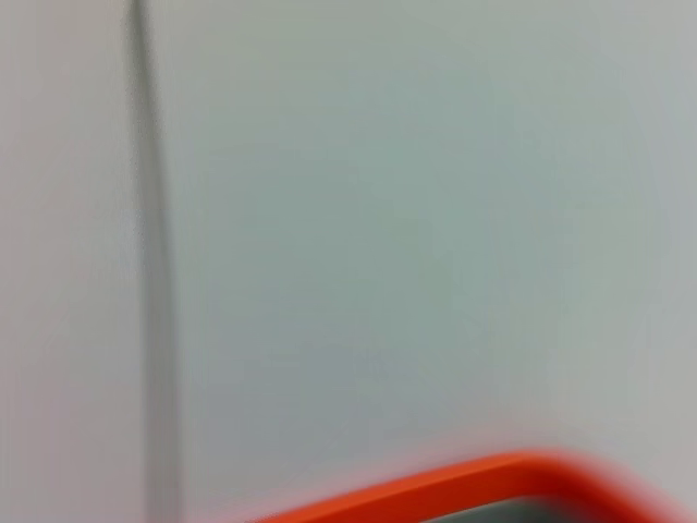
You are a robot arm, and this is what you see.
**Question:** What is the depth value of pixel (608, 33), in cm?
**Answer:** 31.3cm

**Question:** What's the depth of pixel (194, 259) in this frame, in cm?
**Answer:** 26.3cm

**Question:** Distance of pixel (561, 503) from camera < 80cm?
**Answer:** yes

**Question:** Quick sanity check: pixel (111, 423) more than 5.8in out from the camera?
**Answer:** yes

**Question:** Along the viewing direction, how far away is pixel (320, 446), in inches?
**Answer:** 12.6in

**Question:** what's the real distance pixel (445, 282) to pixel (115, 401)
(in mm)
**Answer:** 158mm

